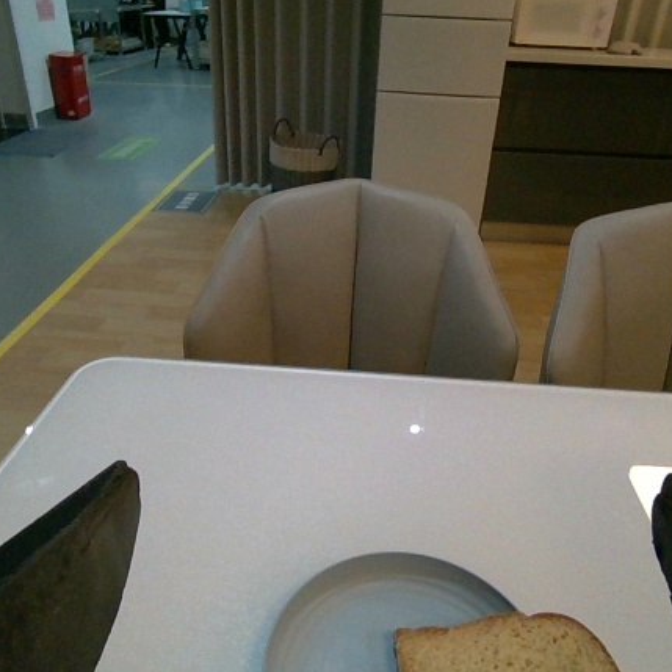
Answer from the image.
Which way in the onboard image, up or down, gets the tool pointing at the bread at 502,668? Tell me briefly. I'd say down.
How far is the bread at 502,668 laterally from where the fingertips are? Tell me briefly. 10.2 centimetres to the right or so.
